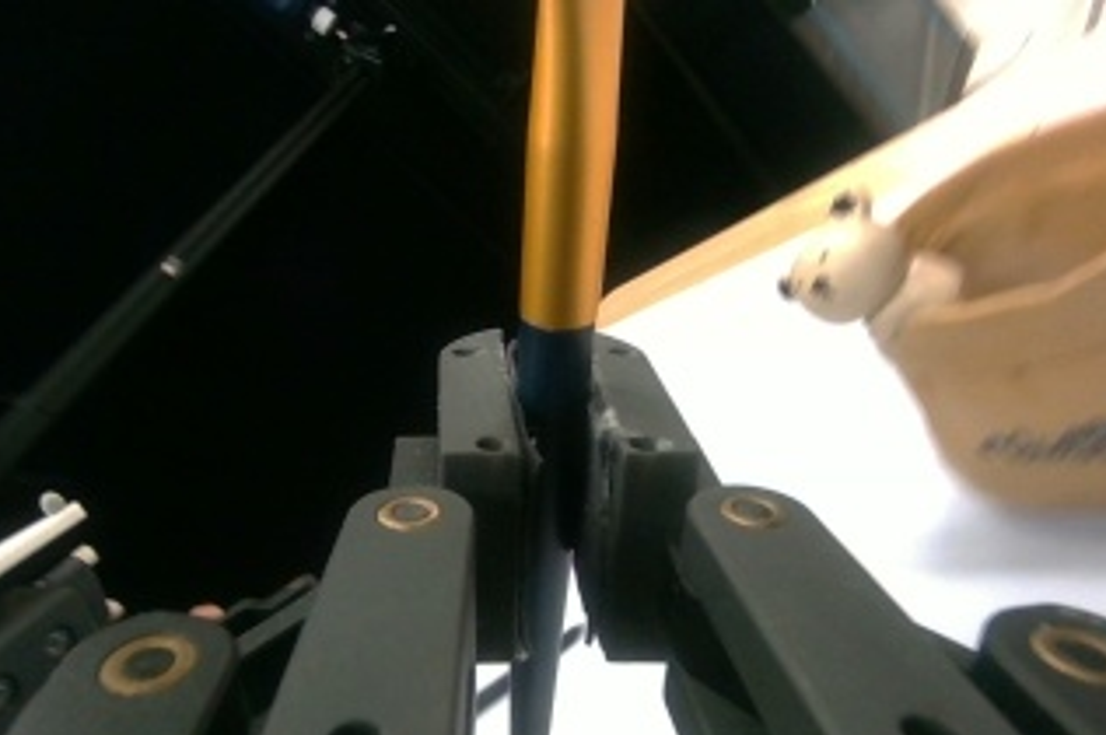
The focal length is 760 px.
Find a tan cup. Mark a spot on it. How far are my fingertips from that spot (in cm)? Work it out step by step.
Where the fingertips would meet: at (542, 463), depth ≈ 11.2 cm
Tan cup: at (1062, 369), depth ≈ 16.5 cm
Forward = object depth - fingertip depth = 16.5 - 11.2 = 5.3 cm
Right of the fingertips ≈ 11.8 cm
Down from the fingertips ≈ -1.7 cm
Total distance = √(forward² + right² + down²) = √(5.3² + 11.8² + (-1.7)²) = 13.0 cm
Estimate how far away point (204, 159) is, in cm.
123.8
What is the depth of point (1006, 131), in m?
0.374
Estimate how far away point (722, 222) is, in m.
1.427
